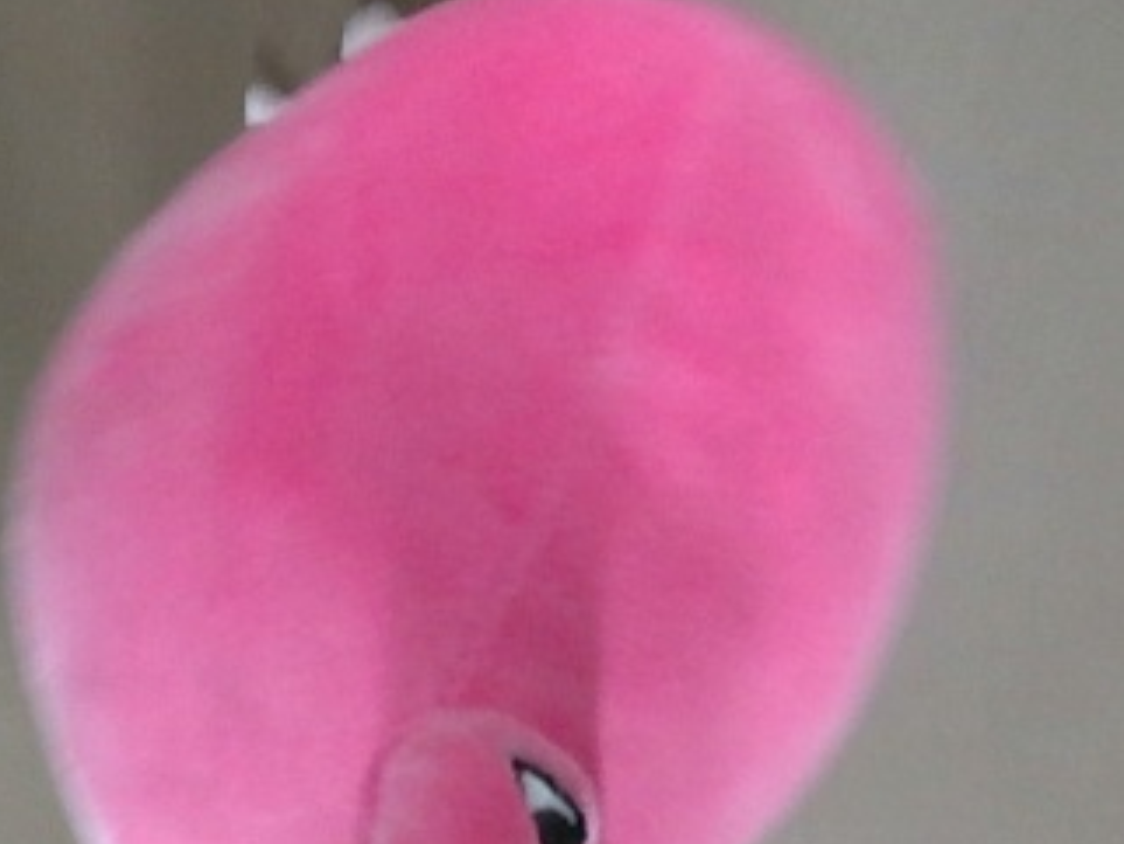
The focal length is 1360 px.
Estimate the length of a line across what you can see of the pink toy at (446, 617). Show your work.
Real size ~ 11.5 cm
Endpoints: (47, 382), (780, 814)
Size in the image = sqrt((780 - 47)**2 + (814 - 382)**2) = 851 px
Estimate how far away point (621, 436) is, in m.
0.165
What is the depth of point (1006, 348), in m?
0.544
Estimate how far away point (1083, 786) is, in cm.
68.2
